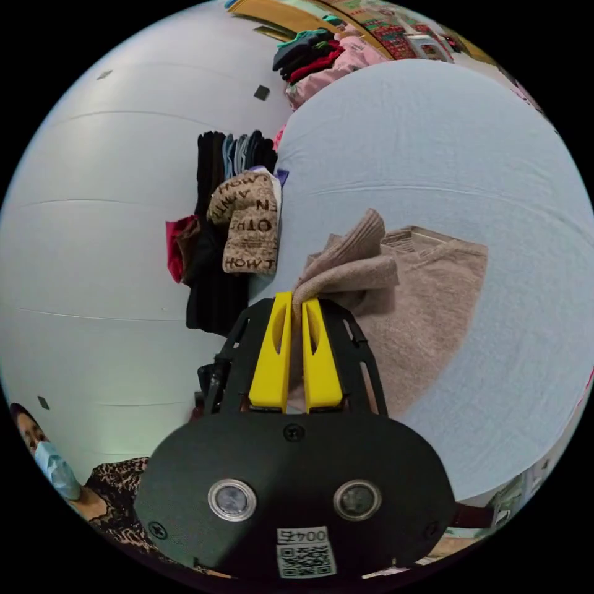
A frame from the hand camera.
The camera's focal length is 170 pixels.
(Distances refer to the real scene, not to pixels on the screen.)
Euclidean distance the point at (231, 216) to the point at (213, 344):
66.9 cm.
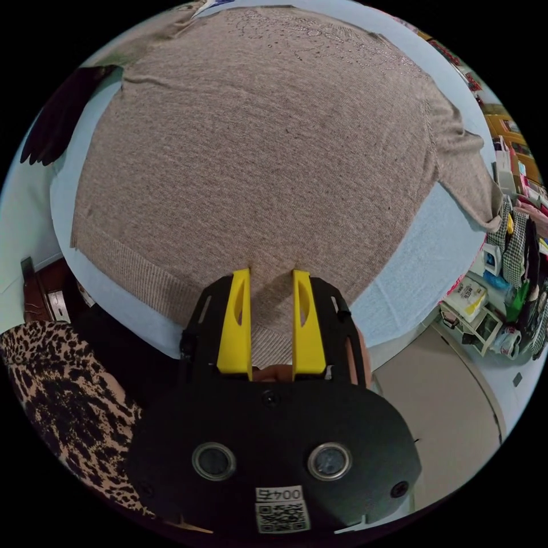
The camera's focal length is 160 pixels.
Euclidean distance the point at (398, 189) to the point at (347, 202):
6.6 cm.
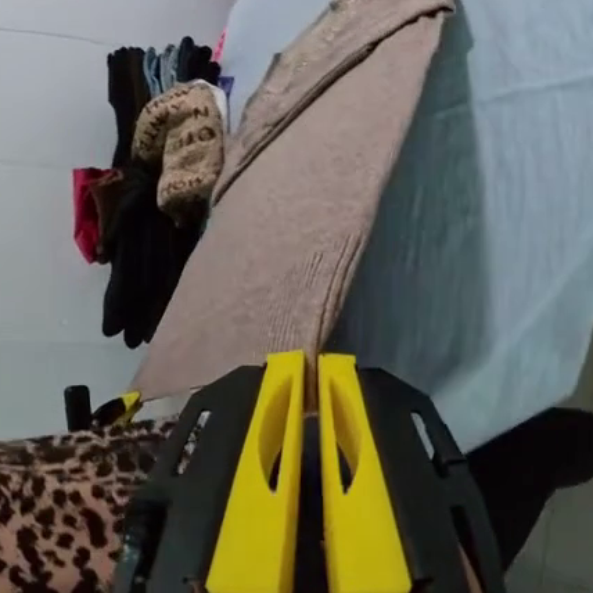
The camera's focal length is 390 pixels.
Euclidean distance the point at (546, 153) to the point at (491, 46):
12.9 cm.
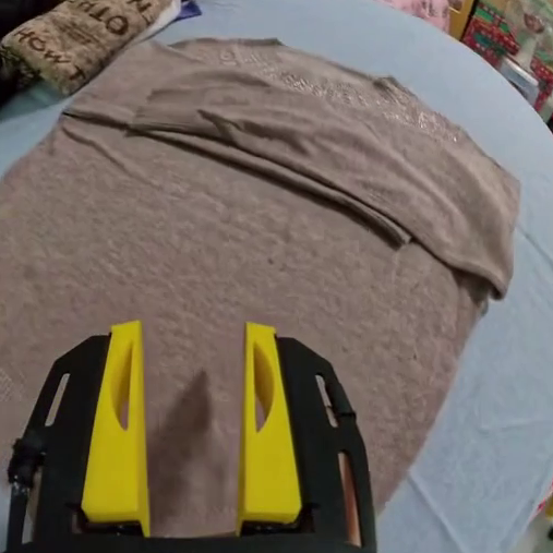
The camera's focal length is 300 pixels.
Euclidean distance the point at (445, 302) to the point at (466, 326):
2.6 cm.
